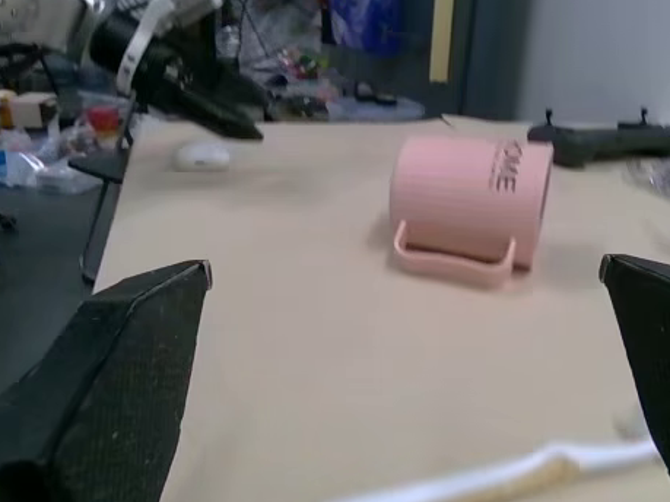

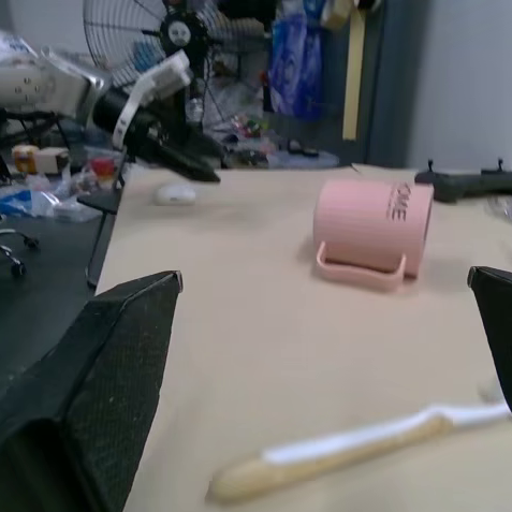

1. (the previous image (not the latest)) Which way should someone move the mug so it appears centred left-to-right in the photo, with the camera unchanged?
Left
